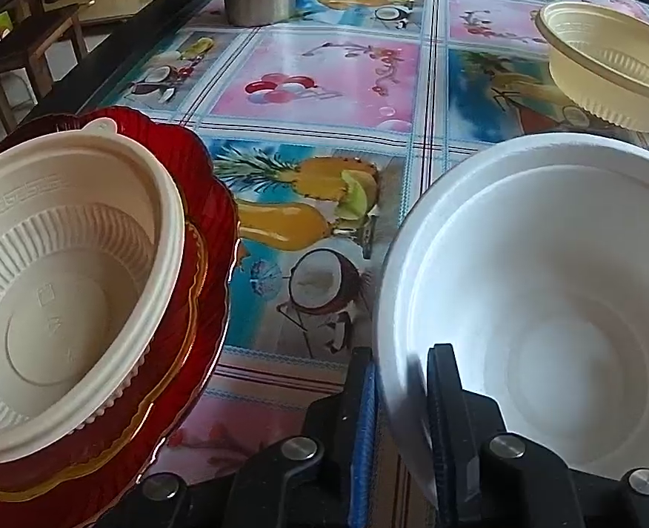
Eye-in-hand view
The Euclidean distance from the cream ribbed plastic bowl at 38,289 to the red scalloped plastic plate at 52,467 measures 97 millimeters.
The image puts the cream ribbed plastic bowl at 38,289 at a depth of 179 millimeters.
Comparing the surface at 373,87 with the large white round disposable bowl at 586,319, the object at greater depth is the surface at 373,87.
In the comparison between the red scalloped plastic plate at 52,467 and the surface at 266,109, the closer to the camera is the red scalloped plastic plate at 52,467.
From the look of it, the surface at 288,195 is 219 millimeters from the camera.
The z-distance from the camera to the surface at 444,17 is 352 millimeters.
